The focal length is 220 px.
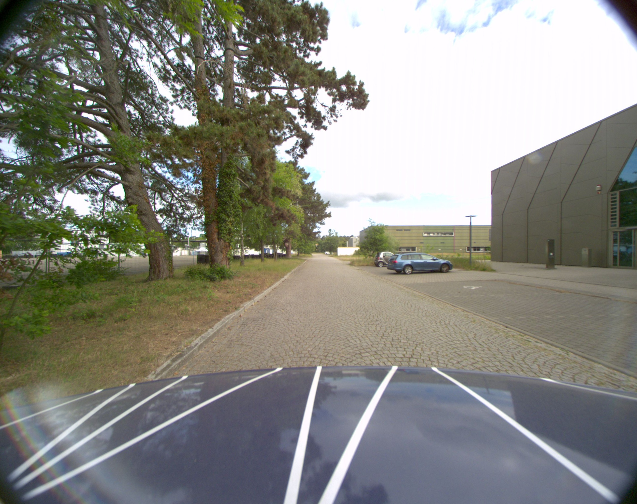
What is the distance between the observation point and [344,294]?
8.78 metres

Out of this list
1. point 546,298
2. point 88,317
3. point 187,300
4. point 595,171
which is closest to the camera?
point 88,317

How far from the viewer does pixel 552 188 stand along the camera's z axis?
59.5 feet

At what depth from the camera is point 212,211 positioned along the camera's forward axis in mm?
9476

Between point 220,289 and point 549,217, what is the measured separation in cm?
2527

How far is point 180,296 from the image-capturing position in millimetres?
6559

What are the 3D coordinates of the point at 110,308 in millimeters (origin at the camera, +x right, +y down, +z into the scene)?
(-5089, 1310, 5449)

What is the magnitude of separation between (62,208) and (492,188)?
3435cm

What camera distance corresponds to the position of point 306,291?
9.47m

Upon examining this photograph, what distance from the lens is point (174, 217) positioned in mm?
13830

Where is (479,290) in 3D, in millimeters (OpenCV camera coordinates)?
(7073, 1577, 9907)

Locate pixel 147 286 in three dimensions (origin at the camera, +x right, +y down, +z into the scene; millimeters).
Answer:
(-6773, 1239, 8787)

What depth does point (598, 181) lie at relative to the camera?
15.2 metres

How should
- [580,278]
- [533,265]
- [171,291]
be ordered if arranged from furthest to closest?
[533,265], [580,278], [171,291]

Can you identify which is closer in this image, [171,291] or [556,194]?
[171,291]

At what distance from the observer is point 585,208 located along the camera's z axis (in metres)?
16.0

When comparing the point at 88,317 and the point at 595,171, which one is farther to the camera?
the point at 595,171

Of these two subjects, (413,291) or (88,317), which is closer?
(88,317)

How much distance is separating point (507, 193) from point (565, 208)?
600cm

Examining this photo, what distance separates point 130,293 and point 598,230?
26.5m

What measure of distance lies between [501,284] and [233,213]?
13.2m

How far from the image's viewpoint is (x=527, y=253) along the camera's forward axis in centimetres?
2026

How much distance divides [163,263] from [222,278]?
91.3 inches
